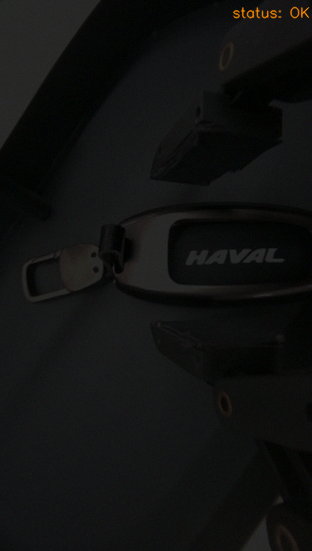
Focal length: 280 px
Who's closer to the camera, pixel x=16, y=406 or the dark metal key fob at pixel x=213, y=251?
The dark metal key fob at pixel x=213, y=251

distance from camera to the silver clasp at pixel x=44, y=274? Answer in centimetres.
About 13.9 cm

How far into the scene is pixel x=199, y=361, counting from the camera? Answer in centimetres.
About 6.8 cm

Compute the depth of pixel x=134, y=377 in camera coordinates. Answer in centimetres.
About 12.6 cm

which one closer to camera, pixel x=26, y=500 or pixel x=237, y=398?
Pixel x=237, y=398

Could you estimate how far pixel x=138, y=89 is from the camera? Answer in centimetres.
About 13.9 cm

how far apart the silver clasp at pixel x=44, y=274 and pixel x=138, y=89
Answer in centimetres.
About 10.3 cm

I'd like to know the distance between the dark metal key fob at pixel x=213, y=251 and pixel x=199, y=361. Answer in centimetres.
About 3.8 cm

